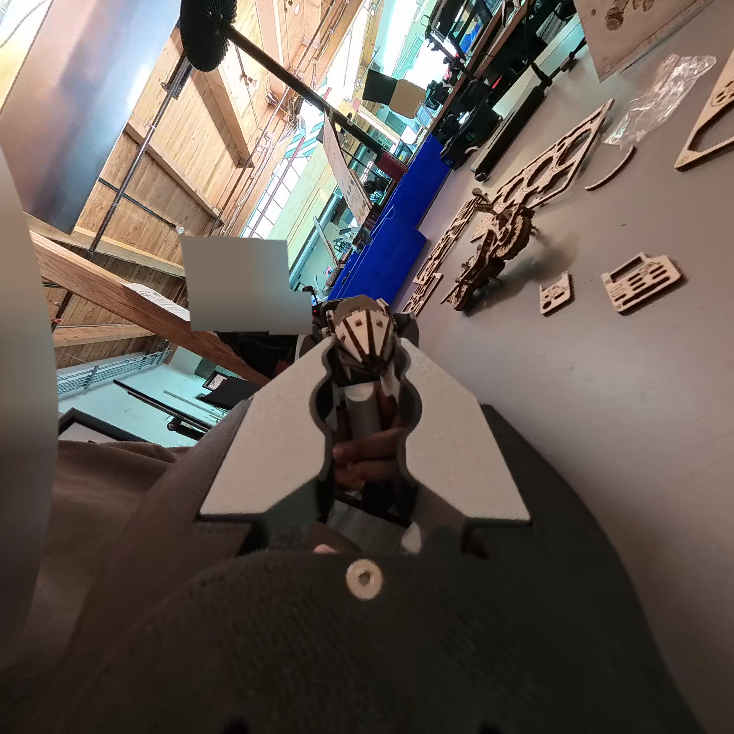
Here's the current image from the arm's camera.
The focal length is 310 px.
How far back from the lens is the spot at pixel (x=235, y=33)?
144.4 centimetres
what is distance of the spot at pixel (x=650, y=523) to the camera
11.4 centimetres
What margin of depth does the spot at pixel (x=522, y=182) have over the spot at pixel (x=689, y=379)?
25.6 centimetres
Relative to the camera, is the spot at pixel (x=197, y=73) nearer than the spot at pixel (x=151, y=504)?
nope
